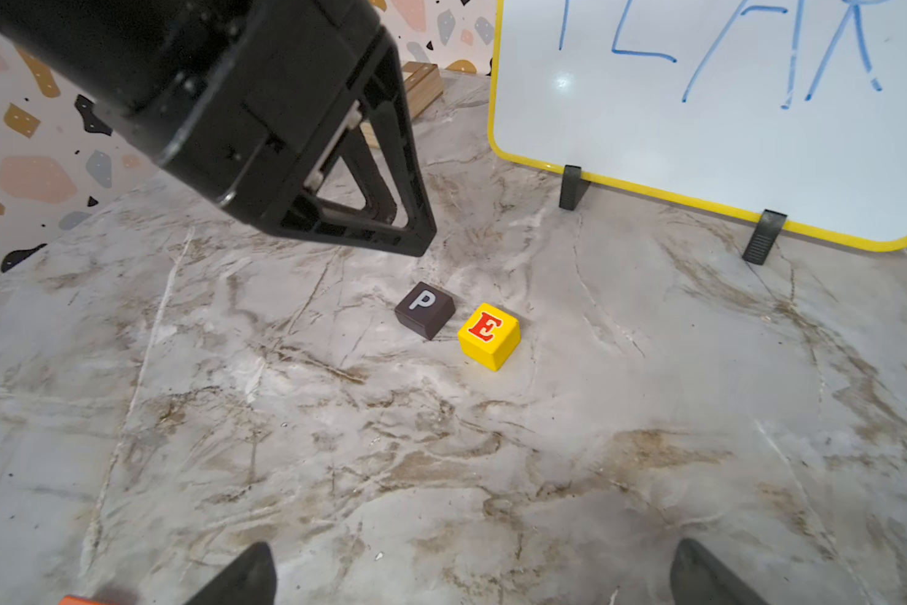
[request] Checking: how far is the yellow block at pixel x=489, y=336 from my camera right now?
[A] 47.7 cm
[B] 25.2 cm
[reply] B
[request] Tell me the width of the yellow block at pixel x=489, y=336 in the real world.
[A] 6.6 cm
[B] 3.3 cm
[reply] B
